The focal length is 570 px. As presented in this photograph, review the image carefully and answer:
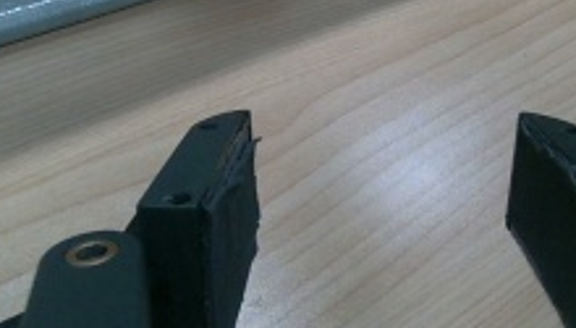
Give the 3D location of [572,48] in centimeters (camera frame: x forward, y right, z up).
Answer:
(25.1, 13.2, 5.4)

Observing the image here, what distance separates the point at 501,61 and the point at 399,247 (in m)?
0.108

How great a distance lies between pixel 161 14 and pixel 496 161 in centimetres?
13.9

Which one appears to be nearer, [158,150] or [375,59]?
[158,150]

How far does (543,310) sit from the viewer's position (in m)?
0.176

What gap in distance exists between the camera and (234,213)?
0.093 meters

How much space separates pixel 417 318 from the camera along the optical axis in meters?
0.169

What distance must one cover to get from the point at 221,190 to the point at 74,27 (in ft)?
0.500

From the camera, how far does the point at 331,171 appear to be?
195mm

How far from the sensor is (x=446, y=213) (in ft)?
0.628

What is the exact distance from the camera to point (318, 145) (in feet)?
0.657

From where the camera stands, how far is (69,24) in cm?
21.4

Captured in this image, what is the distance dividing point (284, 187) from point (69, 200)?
65 mm

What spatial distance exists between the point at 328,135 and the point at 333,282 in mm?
56

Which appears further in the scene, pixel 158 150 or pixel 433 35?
pixel 433 35

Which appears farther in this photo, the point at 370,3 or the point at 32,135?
the point at 370,3

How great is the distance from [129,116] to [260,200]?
5.3 cm

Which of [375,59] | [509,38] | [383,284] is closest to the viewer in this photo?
[383,284]

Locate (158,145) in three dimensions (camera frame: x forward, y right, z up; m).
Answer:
(0.191, -0.042, 0.006)

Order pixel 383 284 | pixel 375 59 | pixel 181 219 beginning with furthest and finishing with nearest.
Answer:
pixel 375 59
pixel 383 284
pixel 181 219

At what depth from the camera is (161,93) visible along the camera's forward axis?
0.203 metres

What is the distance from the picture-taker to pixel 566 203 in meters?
0.086

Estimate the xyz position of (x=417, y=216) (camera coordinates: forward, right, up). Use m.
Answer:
(0.189, 0.044, -0.018)
